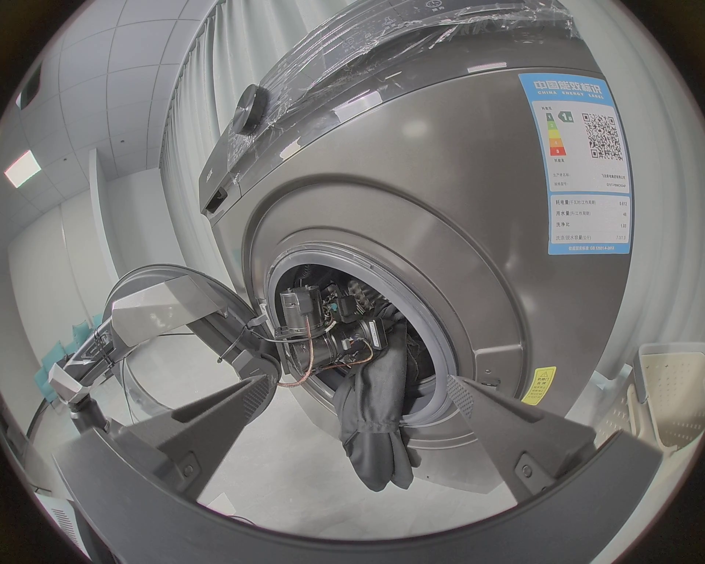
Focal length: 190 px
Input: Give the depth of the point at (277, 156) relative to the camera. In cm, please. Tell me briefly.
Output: Seen from the camera, the point at (277, 156) lies at a depth of 16.3 centimeters.
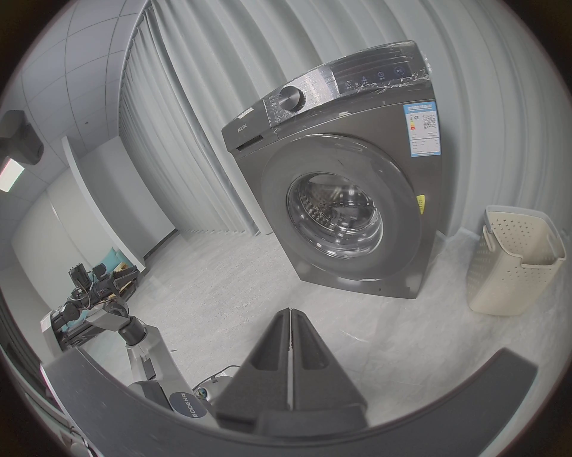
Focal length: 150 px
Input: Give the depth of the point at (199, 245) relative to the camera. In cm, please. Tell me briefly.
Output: Seen from the camera, the point at (199, 245) lies at a depth of 199.8 centimeters.
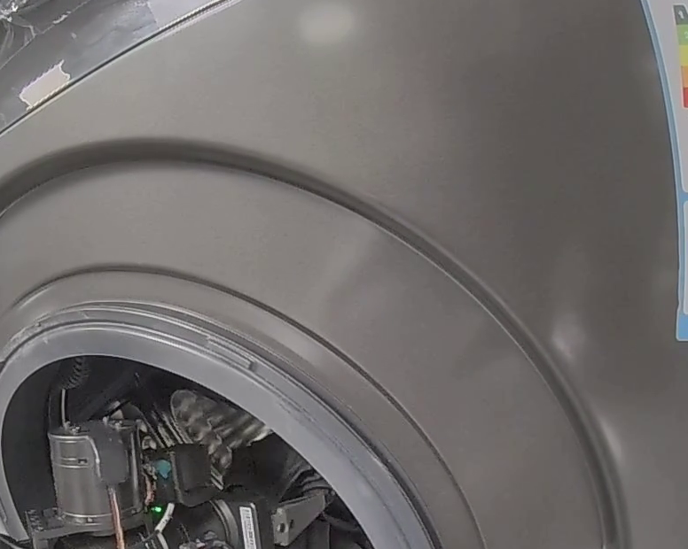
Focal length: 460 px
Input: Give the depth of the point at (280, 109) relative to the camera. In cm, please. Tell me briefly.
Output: Seen from the camera, the point at (280, 109) lies at a depth of 13.8 centimeters.
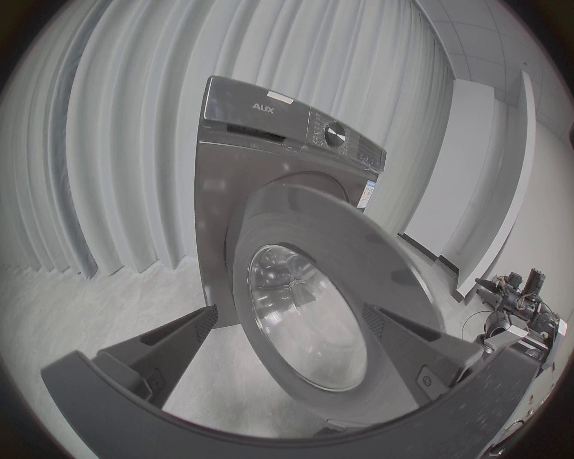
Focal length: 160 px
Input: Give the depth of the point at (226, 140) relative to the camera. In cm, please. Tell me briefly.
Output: Seen from the camera, the point at (226, 140) lies at a depth of 25.2 centimeters.
